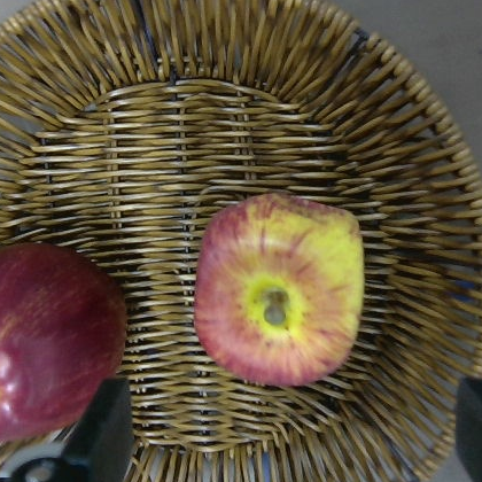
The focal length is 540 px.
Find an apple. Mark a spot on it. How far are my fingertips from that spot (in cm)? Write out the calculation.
Where the fingertips would meet: pixel (283, 348), depth ≈ 15.9 cm
Apple: pixel (279, 281), depth ≈ 17.7 cm
Ahead = object depth - fingertip depth = 17.7 - 15.9 = 1.8 cm
Right of the fingertips ≈ 0.0 cm
Down from the fingertips ≈ -1.8 cm
Distance = √(ahead² + right² + down²) = √(1.8² + 0.0² + (-1.8)²) = 2.5 cm
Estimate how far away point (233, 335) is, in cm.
18.2
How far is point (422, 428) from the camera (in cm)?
21.7
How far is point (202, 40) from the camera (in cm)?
21.7
